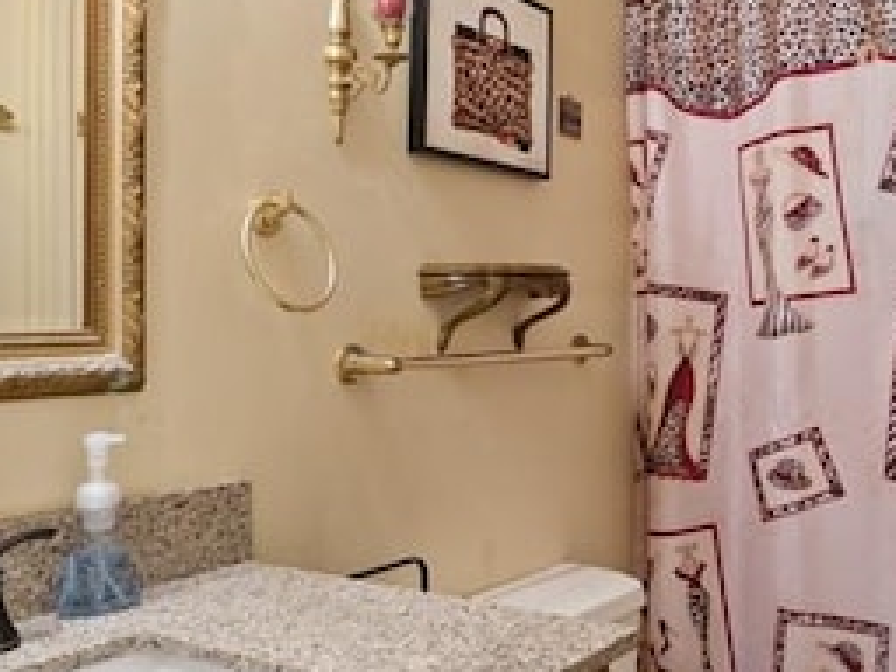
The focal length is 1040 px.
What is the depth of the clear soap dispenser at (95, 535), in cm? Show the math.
Edge pixels: (100, 430), (99, 617)
Real span ≈ 18.9 cm
Span in the image = √((100 − 99)² + (617 − 430)²) = 187 px
Distance from the camera = focal length × real span ÷ span in the image = 1040 × 18.9 ÷ 187 = 105.1 cm
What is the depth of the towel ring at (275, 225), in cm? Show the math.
Edge pixels: (289, 192), (289, 313)
Real span ≈ 15.6 cm
Span in the image = 313 − 192 = 121 px
Distance from the camera = focal length × real span ÷ span in the image = 1040 × 15.6 ÷ 121 = 134.1 cm
